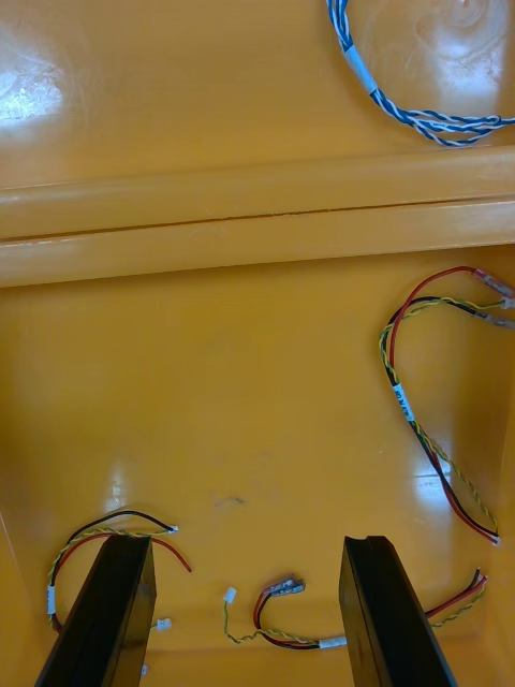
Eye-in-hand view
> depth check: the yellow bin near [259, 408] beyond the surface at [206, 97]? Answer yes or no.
Yes.
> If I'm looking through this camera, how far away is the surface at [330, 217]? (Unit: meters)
Roughly 0.138 meters from the viewpoint.
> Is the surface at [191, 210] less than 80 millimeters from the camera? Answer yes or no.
No.
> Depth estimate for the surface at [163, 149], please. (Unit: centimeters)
The camera is 18.9 centimeters from the surface at [163, 149].
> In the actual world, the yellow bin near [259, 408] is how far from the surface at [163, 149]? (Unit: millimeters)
Best guess: 136 millimeters.
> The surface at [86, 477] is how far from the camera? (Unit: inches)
9.6 inches, roughly.
